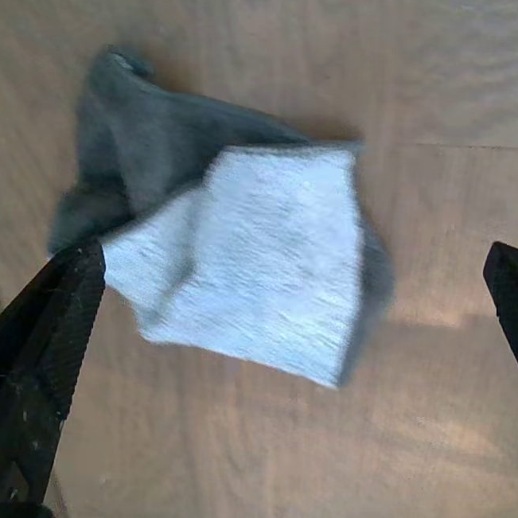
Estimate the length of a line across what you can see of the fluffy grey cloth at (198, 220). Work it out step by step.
True size ~ 18.2 cm
Opposite edges: (80, 172), (388, 299)
Size in the image = sqrt((388 - 80)**2 + (299 - 172)**2) = 333 px
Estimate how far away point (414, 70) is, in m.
0.231
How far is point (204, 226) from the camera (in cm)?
25.6
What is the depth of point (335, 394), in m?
0.335
